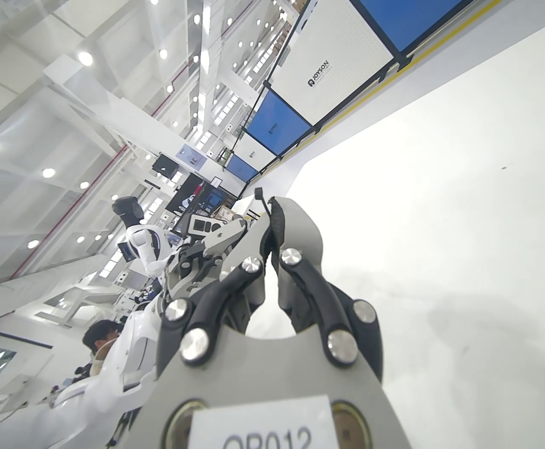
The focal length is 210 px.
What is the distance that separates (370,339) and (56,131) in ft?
19.307

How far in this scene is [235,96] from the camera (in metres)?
5.862

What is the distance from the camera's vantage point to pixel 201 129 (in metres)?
5.908

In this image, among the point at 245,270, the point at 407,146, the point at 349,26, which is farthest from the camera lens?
the point at 349,26

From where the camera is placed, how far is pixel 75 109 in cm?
373.7

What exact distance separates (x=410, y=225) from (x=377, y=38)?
2388mm

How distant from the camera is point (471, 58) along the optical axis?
1195 mm

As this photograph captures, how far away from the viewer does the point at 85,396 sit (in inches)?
14.06

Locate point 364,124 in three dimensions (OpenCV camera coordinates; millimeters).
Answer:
(873, -874, 1886)

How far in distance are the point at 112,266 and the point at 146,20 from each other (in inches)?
236.99

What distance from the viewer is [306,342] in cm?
6.0

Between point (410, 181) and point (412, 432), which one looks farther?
point (410, 181)

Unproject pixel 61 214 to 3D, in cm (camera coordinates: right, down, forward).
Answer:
(-525.7, 2.1, 460.8)

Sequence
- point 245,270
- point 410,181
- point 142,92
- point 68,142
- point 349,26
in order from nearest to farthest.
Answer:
point 245,270, point 410,181, point 349,26, point 68,142, point 142,92

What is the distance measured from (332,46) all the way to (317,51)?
0.560ft

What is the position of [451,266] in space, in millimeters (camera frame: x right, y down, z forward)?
(171, 51, 186)

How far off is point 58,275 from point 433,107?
25.529 feet

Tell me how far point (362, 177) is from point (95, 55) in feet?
17.089

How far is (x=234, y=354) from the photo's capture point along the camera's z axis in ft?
0.189

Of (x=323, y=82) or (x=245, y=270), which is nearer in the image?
(x=245, y=270)

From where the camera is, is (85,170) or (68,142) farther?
(85,170)

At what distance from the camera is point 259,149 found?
4184 millimetres

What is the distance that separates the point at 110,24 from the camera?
3194mm
